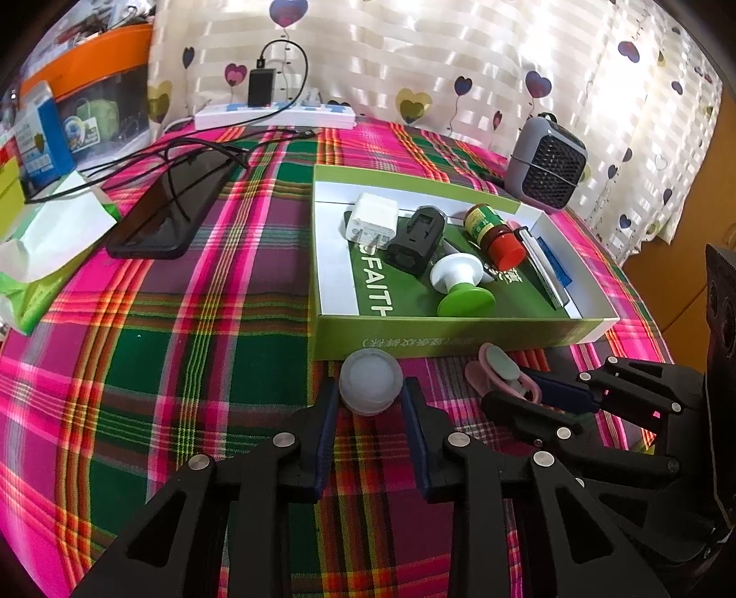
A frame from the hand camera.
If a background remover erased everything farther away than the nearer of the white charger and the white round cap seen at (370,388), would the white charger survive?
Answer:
no
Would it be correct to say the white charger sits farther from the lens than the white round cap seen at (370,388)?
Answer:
yes
